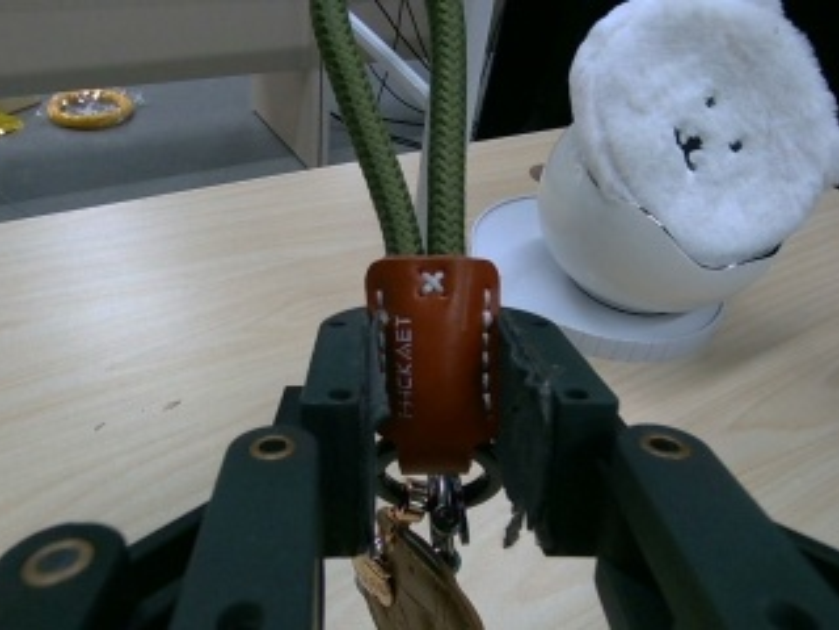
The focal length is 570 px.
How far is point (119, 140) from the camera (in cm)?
183.4
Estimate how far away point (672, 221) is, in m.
0.279
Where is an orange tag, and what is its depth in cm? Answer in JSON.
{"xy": [431, 295], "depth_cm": 9.4}
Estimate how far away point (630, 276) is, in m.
0.301
